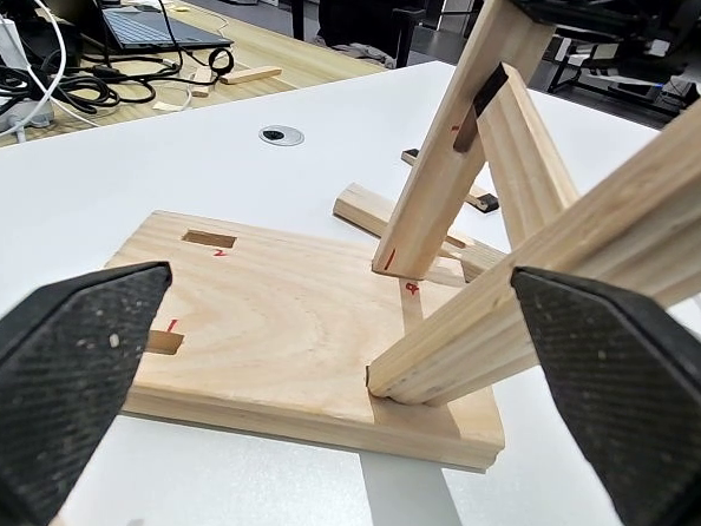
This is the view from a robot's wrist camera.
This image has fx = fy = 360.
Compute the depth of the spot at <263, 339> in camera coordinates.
0.193 meters
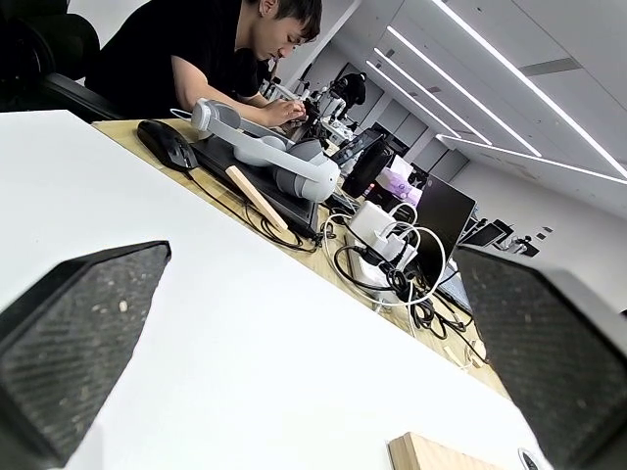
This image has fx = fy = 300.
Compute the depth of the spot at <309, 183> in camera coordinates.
0.543 meters
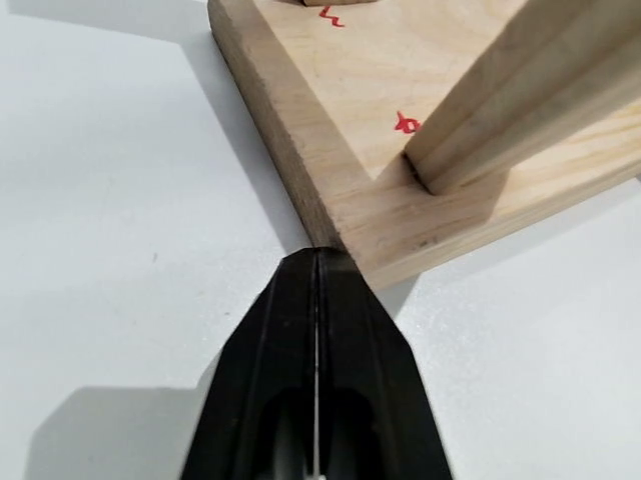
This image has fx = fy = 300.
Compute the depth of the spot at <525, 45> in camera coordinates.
0.064 meters
